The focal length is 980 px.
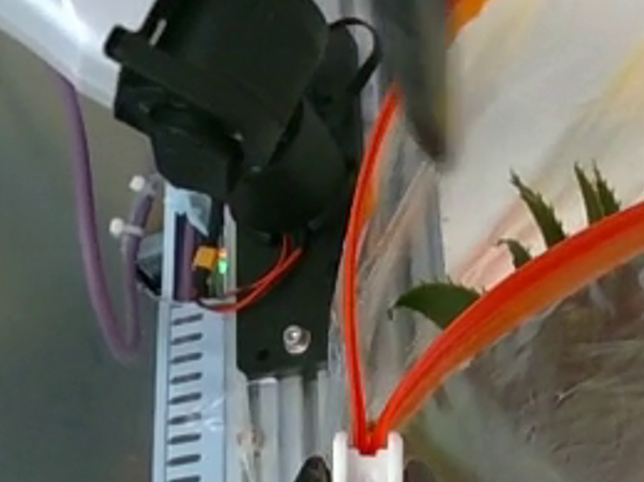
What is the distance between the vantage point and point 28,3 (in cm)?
38.3

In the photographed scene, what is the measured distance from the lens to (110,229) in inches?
21.73

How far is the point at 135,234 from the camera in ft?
1.76

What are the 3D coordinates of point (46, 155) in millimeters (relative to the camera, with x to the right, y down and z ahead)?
(-175, -55, 607)

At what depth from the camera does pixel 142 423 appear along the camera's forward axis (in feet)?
1.61

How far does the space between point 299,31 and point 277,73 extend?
21 mm

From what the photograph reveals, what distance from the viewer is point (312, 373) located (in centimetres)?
46.1

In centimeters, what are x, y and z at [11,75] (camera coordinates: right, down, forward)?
(-20.8, -11.0, 64.9)

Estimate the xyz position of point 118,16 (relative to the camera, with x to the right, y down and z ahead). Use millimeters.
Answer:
(-81, -88, 385)

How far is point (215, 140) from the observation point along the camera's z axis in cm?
40.3

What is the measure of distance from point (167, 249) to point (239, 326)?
6.8cm

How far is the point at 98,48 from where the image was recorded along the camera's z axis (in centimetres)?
38.3

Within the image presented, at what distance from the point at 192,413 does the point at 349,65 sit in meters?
0.20

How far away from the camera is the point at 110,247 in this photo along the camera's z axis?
1.813ft

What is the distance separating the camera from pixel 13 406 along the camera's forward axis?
0.53m

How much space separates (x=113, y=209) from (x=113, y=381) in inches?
4.20
